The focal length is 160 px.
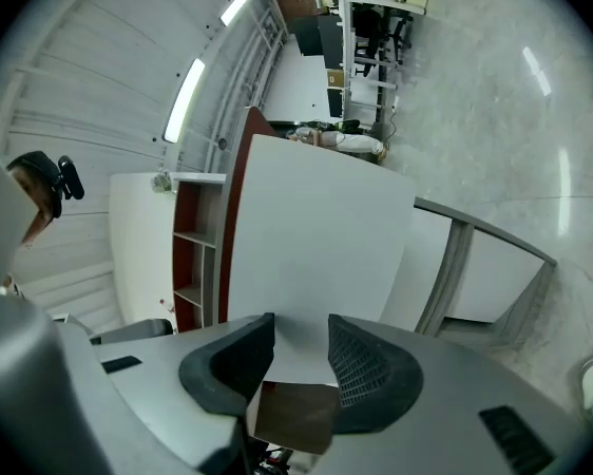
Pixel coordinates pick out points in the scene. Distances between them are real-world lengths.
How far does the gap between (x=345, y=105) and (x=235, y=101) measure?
80.48 inches

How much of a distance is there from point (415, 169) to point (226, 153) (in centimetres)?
307.3

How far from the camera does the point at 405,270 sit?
0.641 feet

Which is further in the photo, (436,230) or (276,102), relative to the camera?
(276,102)

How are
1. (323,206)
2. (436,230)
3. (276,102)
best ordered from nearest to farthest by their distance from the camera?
(323,206) < (436,230) < (276,102)

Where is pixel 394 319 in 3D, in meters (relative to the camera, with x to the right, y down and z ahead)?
(0.150, 0.126, 0.207)

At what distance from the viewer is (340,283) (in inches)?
4.35

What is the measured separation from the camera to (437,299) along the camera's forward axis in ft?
0.636

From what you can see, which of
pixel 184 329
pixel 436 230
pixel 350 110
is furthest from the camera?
pixel 350 110

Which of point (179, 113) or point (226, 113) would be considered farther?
point (226, 113)

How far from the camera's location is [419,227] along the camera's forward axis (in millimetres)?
184

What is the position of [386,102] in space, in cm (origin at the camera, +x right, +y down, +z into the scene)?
(157.8, -236.3, 207.0)

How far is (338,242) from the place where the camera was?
0.351 feet

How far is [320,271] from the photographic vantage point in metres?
0.110

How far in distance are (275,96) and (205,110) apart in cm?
193.0

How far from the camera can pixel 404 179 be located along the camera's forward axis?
0.103 metres

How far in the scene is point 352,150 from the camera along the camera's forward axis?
2157mm

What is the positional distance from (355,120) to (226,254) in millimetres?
2787

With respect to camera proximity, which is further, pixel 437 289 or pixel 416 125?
pixel 416 125

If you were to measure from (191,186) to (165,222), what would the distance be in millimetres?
366

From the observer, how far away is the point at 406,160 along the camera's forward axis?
1.249 meters

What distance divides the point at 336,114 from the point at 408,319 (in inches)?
138.03

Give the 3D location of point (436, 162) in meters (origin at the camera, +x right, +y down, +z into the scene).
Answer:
(0.903, -0.488, 0.774)
